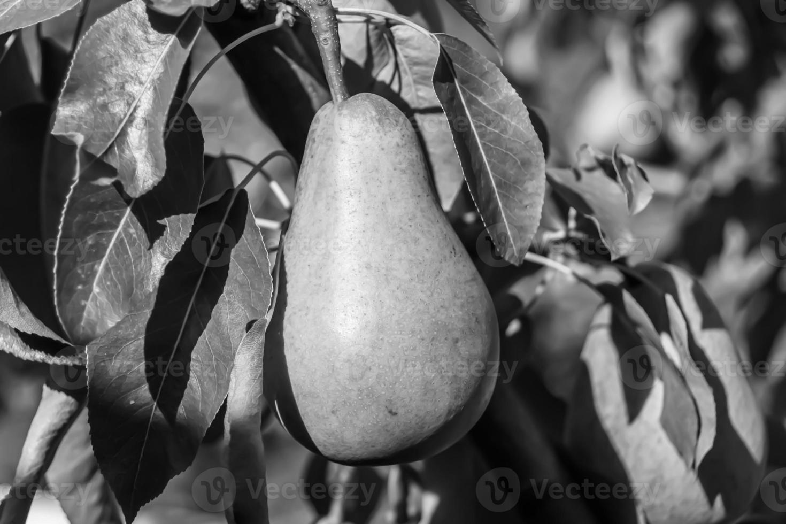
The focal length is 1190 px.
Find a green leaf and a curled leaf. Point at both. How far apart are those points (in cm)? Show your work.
Green leaf: pixel (722, 378), depth: about 44.8 cm
Curled leaf: pixel (492, 144), depth: about 33.9 cm
Gap across the image: about 12.4 cm
Depth gap = 44.8 - 33.9 = 10.9 cm
Total distance = sqrt(gap across the image^2 + depth gap^2) = sqrt(12.4^2 + 10.9^2) = 16.5 cm
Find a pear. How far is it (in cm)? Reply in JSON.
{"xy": [376, 301], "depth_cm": 32.0}
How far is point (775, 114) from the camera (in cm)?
66.0
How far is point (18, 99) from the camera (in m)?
0.415
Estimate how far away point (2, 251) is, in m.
0.376
